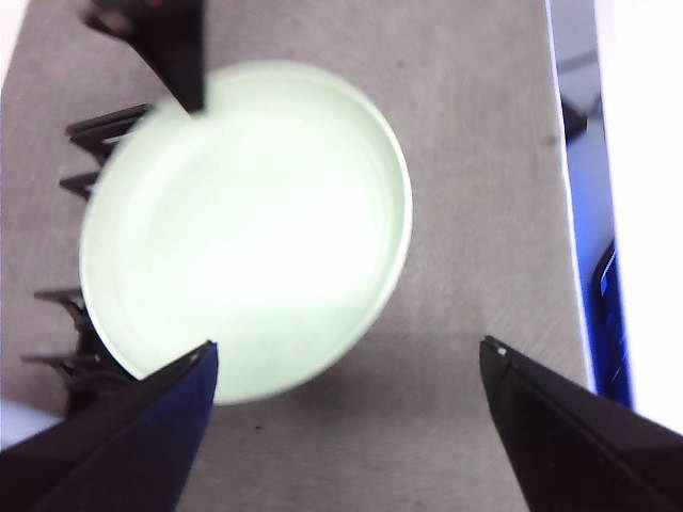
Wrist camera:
lateral correction for the pale green plate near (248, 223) = Left
the pale green plate distance along gripper axis = 6.5 inches
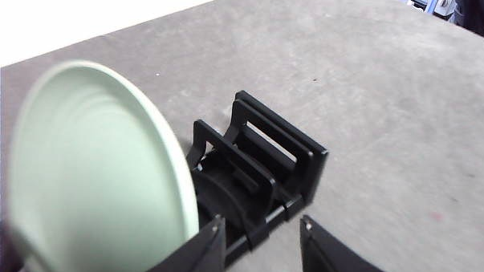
lateral correction for the pale green plate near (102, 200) = Left
the pale green plate distance along gripper axis = 4.4 inches
